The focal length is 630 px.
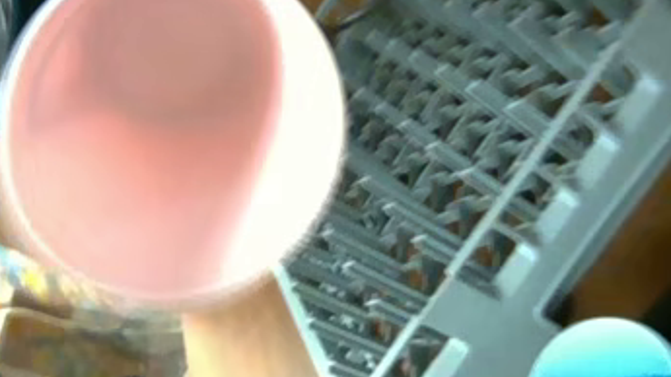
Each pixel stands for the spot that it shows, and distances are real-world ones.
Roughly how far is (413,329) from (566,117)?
0.489 feet

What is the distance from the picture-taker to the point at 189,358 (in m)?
0.864

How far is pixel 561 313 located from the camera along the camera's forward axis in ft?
1.323

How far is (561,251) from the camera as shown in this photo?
1.215ft

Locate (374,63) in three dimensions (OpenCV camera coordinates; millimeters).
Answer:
(46, -146, 734)

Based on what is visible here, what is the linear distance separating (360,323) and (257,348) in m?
0.212

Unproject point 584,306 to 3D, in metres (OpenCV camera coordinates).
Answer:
(0.159, 0.075, 0.395)

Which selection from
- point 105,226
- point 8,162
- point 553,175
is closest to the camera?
point 8,162

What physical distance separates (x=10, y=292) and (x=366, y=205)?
2.125 m

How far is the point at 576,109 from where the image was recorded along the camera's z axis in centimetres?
34.6

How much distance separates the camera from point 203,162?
18.6cm

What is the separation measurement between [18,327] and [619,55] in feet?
7.529

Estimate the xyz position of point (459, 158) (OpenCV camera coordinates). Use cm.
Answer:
(10.6, -2.6, 53.1)

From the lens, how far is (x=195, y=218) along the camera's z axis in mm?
177

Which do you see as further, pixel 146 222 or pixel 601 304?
pixel 601 304

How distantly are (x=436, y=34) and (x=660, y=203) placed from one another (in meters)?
0.336

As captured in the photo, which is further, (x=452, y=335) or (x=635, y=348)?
(x=452, y=335)

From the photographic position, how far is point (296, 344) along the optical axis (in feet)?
2.161

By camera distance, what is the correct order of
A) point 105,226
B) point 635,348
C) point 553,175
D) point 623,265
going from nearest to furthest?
1. point 105,226
2. point 635,348
3. point 553,175
4. point 623,265

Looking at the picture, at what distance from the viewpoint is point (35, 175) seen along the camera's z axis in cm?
14.9

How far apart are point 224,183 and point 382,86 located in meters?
0.538

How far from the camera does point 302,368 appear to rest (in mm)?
629

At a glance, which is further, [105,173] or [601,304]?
[601,304]
